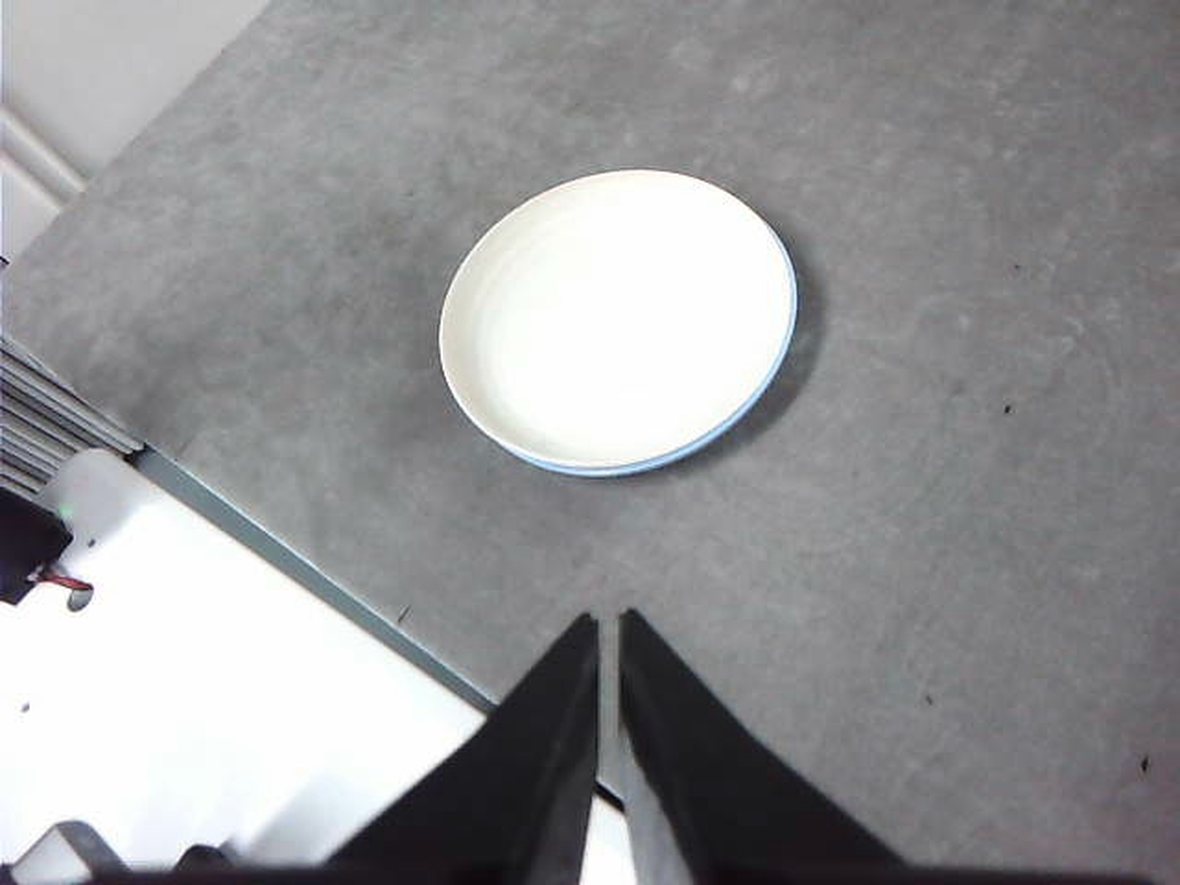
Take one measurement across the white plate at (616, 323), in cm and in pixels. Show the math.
Physical size ≈ 19.8 cm
Edge pixels: (496, 442), (738, 199)
Apparent size = √((738 − 496)² + (442 − 199)²) = 343 px
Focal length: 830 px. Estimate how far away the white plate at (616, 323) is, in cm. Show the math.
Distance from the camera = focal length × physical size / apparent size = 830 × 19.8 / 343 = 47.9 cm
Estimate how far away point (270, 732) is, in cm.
44.0
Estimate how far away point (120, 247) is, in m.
0.677
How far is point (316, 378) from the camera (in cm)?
55.3
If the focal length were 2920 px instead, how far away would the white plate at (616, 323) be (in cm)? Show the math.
Distance from the camera = focal length × physical size / apparent size = 2920 × 19.8 / 343 = 168.6 cm
